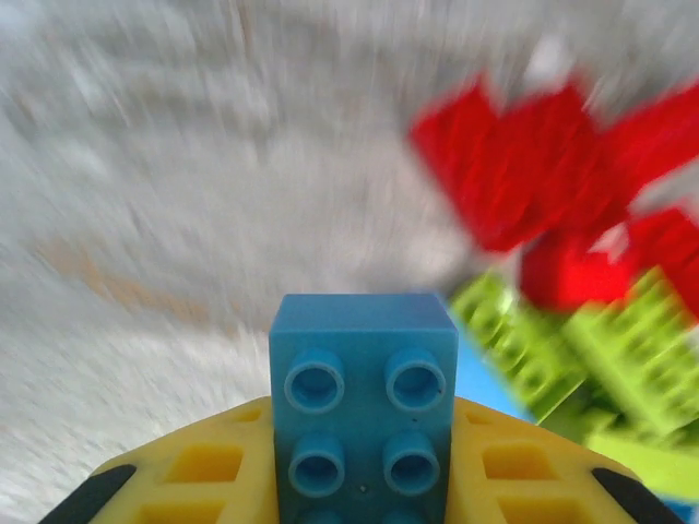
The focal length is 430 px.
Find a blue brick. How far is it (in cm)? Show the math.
Position in the image: (363, 365)
Opposite edges: (273, 408), (452, 408)
Apparent size = 452 - 273 = 179 px
Real size ≈ 2.9 cm
Distance from the camera = focal length · real size / apparent size = 430 · 2.9 / 179 = 7.0 cm
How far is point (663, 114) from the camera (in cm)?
18.0
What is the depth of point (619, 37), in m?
0.20
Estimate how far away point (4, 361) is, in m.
0.16
